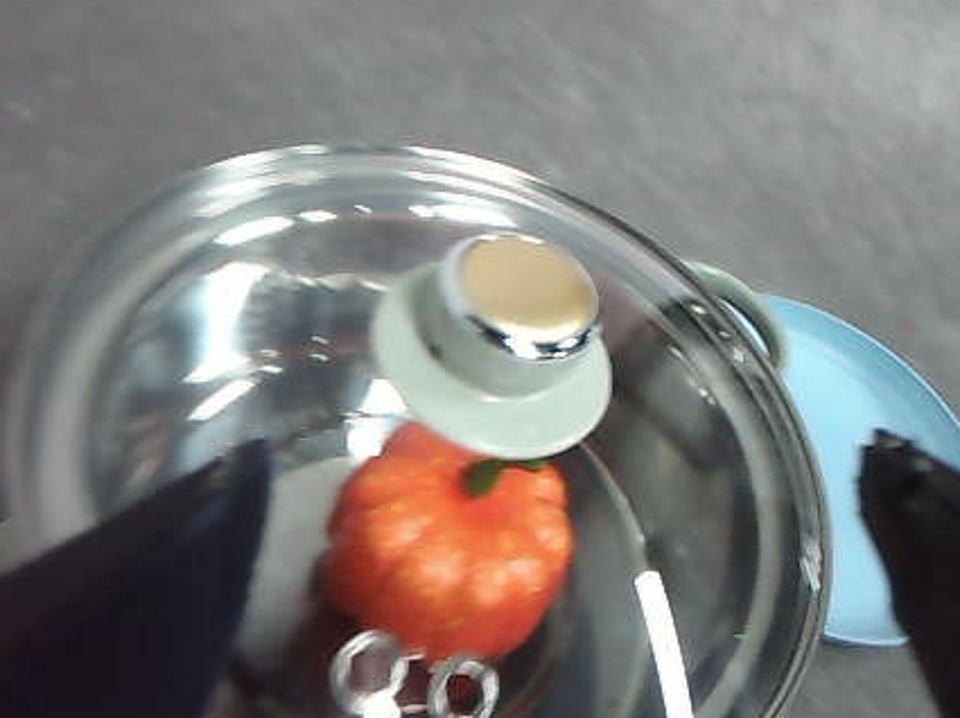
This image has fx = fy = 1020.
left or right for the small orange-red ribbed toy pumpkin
left
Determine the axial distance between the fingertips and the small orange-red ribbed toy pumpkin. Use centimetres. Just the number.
15.7
